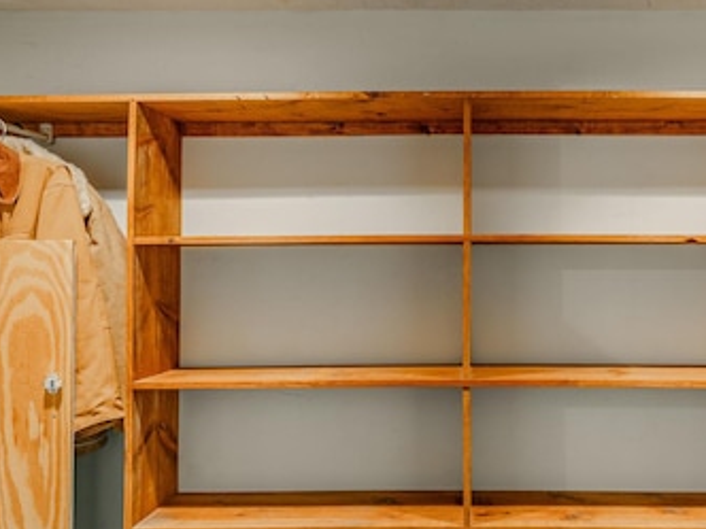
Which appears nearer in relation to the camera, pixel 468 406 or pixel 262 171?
pixel 468 406

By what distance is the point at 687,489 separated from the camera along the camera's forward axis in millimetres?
2393

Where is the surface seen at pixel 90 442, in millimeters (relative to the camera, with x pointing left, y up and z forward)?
(860, -600, 2509)

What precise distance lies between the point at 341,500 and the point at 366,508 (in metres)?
0.14

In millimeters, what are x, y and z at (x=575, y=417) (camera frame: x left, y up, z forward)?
(-835, -576, 2486)

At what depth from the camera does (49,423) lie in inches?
91.1

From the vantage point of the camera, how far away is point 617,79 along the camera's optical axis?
8.03 feet

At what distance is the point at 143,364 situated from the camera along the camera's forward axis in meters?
2.46

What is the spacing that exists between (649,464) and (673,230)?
881 millimetres

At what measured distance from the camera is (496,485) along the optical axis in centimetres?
253

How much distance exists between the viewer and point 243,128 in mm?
2677

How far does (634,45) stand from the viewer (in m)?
2.43

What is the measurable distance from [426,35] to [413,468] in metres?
1.63

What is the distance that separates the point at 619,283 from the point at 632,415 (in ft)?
1.63

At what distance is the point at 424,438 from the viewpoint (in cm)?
258

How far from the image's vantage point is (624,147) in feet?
7.99

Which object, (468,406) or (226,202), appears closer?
(468,406)

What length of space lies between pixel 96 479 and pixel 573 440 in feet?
5.87

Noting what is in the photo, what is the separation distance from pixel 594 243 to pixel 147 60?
5.91ft

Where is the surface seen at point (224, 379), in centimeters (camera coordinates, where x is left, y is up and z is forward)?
(41, -38, 240)
